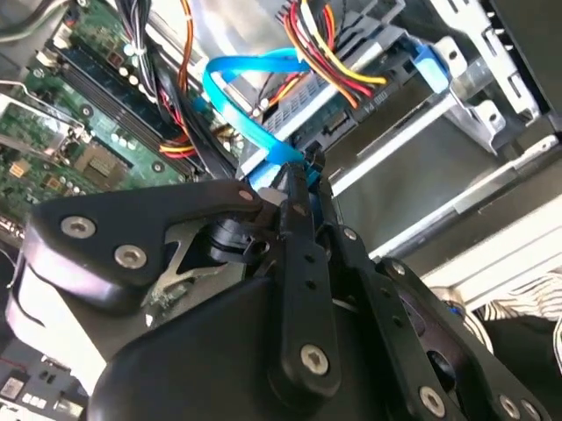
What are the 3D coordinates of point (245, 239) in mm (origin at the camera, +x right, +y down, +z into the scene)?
(-11, 10, 109)

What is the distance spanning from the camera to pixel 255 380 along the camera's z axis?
0.06 meters

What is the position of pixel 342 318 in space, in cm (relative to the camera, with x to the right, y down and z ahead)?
(1.6, 2.7, 8.7)

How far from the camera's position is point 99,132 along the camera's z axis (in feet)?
1.01

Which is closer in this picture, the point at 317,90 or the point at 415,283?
the point at 415,283

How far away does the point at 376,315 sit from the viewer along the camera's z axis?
82mm

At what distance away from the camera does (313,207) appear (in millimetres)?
143

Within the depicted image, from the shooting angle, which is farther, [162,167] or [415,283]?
[162,167]

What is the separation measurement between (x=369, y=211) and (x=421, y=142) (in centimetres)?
6.4

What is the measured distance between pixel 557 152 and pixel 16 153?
0.40m

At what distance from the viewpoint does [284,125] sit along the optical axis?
6.78 inches

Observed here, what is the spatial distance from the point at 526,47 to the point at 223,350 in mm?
145

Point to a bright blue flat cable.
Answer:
(253, 124)

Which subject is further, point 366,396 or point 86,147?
point 86,147

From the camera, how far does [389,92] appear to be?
147 millimetres

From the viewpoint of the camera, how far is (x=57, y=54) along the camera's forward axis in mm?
259

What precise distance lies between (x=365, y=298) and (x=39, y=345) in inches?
2.94

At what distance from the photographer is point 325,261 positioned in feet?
0.31
